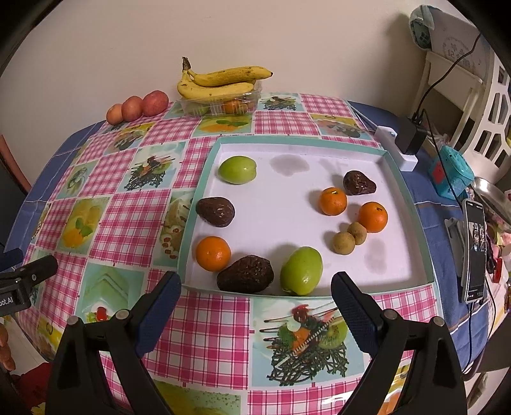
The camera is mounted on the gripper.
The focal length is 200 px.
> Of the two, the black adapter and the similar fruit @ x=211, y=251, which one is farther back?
The black adapter.
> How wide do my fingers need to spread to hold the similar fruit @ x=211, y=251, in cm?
4 cm.
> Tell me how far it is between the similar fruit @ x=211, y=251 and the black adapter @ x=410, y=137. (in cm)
37 cm.
